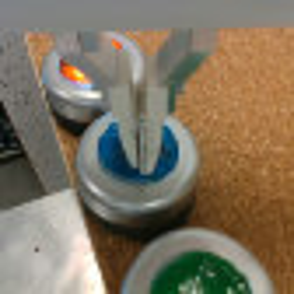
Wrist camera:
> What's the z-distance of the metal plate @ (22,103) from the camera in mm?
1143 millimeters
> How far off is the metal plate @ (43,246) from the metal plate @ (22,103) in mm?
643 millimeters
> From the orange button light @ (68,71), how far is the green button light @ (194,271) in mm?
137 millimeters
